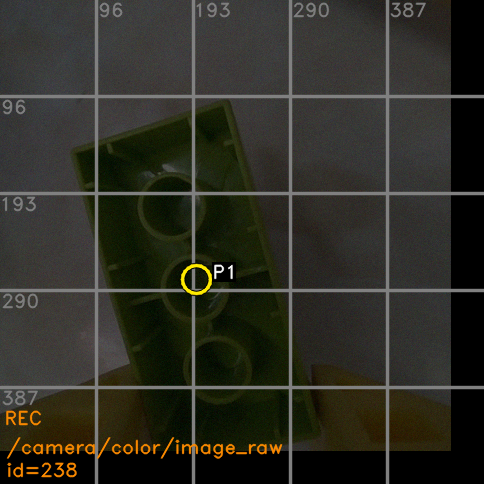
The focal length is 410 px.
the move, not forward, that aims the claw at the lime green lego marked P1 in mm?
left: 7, then up: 23

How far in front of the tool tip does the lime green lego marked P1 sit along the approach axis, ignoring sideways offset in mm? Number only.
8

